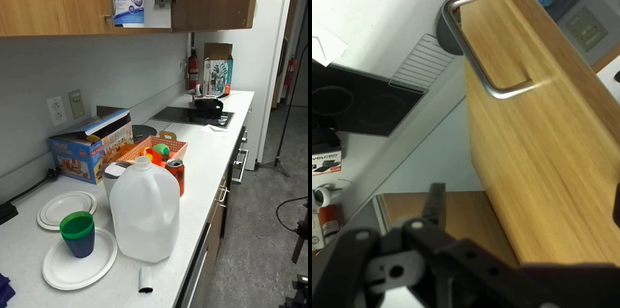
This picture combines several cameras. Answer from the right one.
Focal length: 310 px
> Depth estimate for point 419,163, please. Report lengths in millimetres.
1300
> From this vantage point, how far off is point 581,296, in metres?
0.084
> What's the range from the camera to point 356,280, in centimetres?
8.8
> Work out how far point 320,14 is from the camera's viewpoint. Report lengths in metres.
0.790
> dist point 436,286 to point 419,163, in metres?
1.212
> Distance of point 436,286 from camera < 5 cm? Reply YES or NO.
NO
